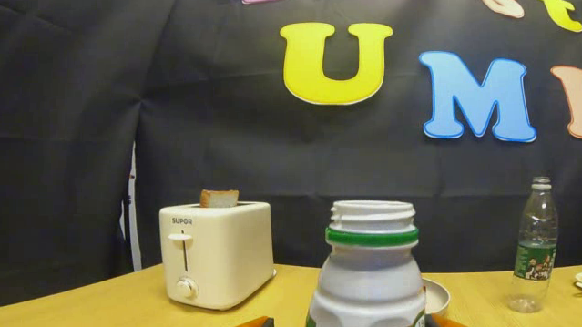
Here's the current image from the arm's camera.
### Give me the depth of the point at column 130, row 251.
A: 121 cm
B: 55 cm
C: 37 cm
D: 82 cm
D: 82 cm

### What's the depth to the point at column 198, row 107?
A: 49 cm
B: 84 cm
B: 84 cm

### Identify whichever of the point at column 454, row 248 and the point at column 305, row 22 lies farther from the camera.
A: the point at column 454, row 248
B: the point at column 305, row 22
B: the point at column 305, row 22

